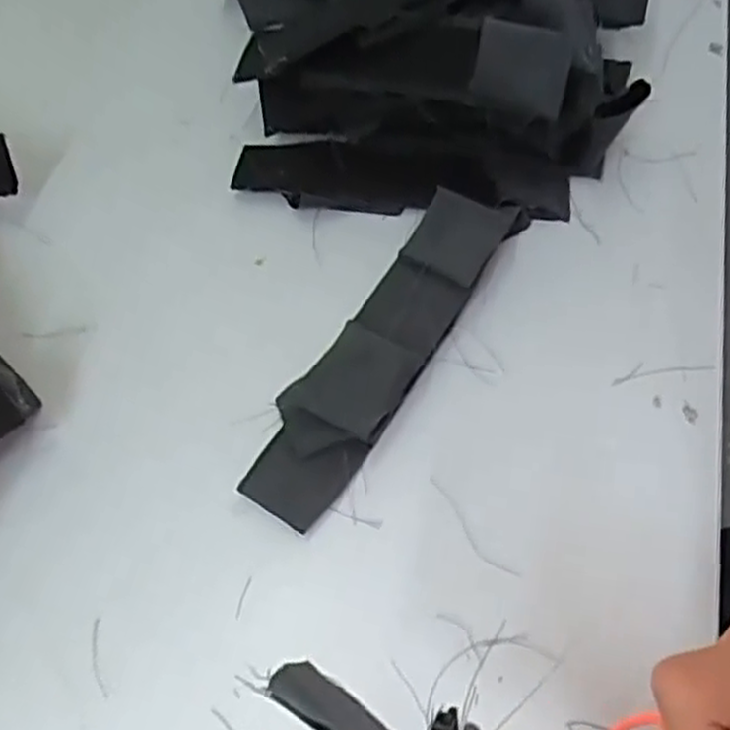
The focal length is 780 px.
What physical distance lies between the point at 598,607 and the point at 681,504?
0.065 metres

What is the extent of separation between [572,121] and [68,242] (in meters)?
0.305

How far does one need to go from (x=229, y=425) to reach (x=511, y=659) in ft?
0.581

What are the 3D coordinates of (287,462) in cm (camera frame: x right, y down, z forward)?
(-3.8, 4.8, 38.8)

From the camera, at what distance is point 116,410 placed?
420mm

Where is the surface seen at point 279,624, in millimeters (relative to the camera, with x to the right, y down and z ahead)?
(-39, 117, 356)

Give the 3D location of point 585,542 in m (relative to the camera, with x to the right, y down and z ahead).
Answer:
(0.103, 0.083, 0.363)

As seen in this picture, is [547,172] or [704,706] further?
[547,172]

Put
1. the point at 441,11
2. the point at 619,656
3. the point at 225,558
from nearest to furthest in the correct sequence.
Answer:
the point at 619,656 → the point at 225,558 → the point at 441,11

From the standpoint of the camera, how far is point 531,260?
0.434 meters

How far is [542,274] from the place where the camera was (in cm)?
42.8

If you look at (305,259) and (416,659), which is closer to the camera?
(416,659)

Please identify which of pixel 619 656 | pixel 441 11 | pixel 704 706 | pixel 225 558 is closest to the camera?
pixel 704 706

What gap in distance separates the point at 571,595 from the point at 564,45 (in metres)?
0.278

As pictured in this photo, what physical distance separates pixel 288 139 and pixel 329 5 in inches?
3.27

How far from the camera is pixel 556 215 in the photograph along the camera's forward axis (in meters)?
0.444

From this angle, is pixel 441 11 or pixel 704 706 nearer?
pixel 704 706

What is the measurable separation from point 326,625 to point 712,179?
33.9 centimetres

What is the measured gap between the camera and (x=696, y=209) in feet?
1.487

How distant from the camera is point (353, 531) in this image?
373 mm

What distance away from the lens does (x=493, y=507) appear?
0.374 m

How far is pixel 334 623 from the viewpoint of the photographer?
35.6cm

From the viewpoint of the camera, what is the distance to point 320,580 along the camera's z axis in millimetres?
364
